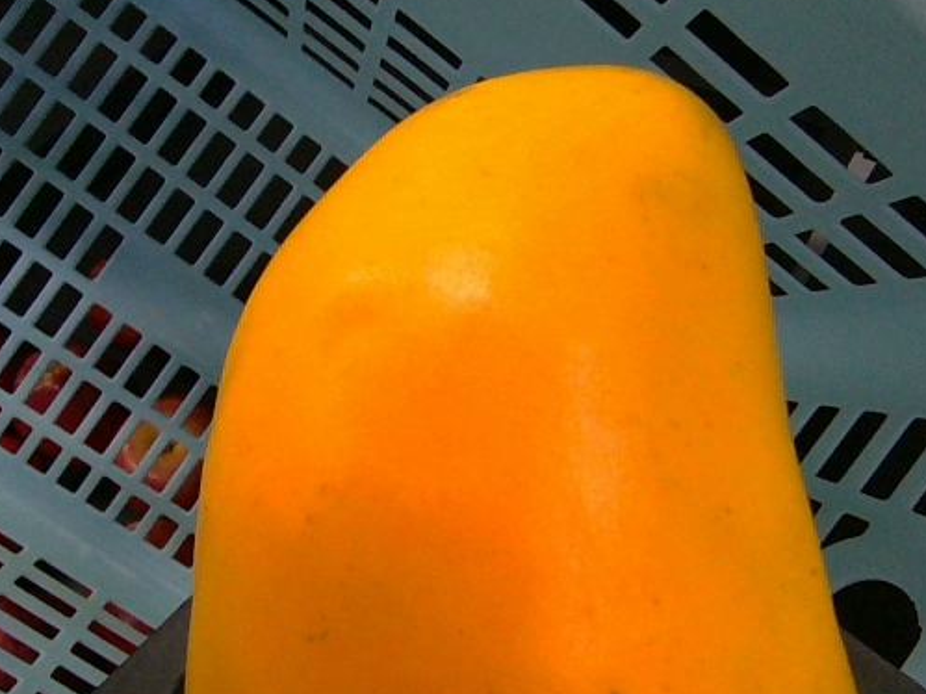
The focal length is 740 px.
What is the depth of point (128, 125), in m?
0.284
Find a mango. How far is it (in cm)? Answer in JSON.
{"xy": [511, 581], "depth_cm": 5.8}
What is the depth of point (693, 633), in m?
0.059
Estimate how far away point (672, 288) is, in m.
0.064
